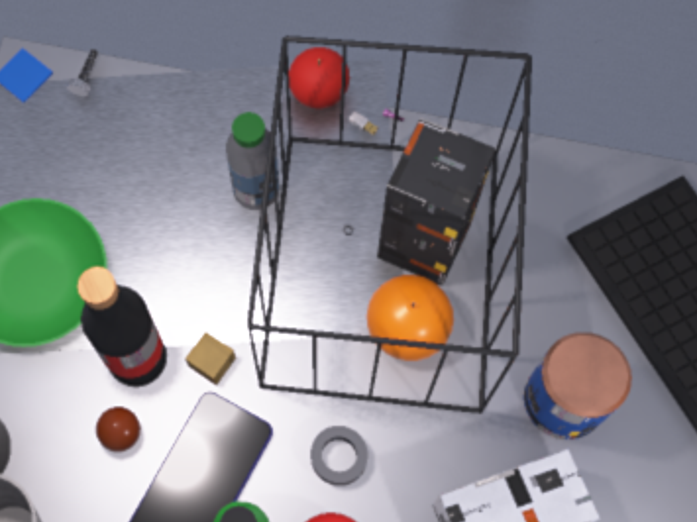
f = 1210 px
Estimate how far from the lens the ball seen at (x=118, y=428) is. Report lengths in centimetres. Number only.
110.2
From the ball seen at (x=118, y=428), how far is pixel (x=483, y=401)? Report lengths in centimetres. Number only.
34.1
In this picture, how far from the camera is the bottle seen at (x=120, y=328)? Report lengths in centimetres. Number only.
100.5
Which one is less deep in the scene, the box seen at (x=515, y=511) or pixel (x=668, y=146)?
box seen at (x=515, y=511)
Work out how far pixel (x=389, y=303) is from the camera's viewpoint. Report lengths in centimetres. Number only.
111.8
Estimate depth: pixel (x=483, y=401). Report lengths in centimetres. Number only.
115.7
